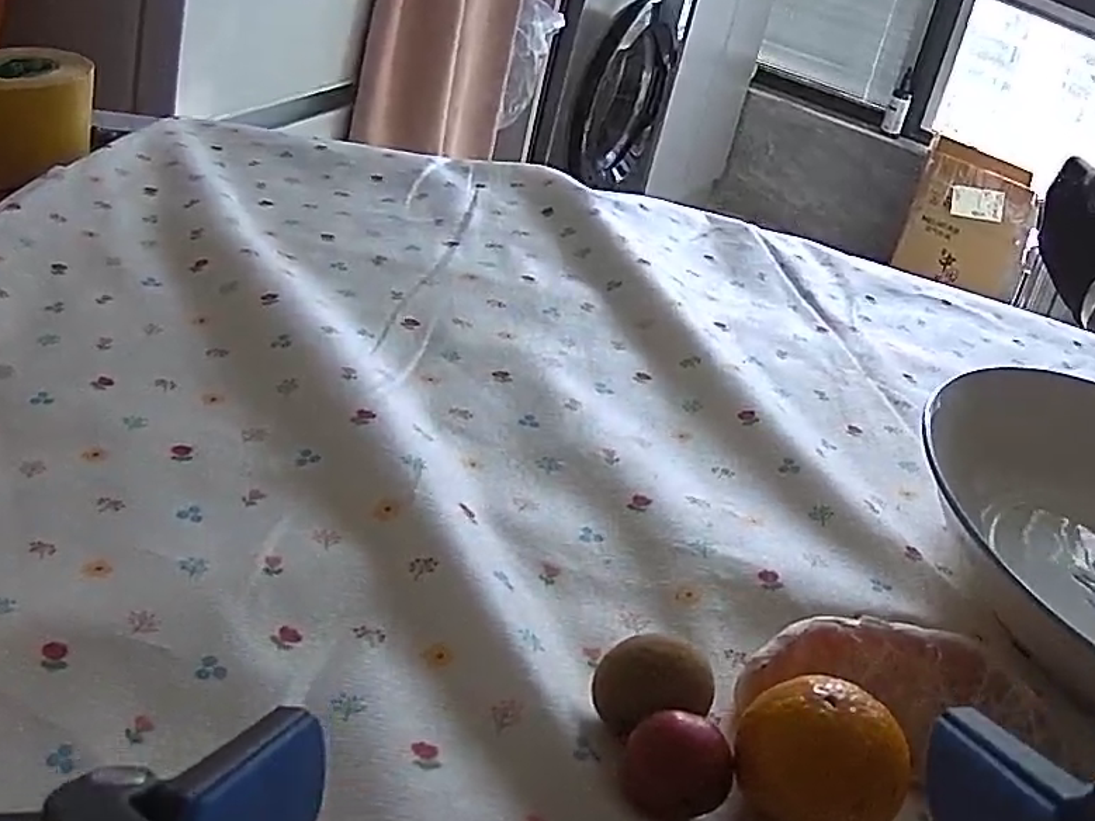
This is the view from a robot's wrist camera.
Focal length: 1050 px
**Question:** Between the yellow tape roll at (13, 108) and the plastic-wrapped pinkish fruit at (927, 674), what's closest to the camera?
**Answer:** The plastic-wrapped pinkish fruit

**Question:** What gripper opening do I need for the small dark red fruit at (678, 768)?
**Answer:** 2.4 centimetres

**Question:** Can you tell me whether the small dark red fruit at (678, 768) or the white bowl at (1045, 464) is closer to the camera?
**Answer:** The small dark red fruit

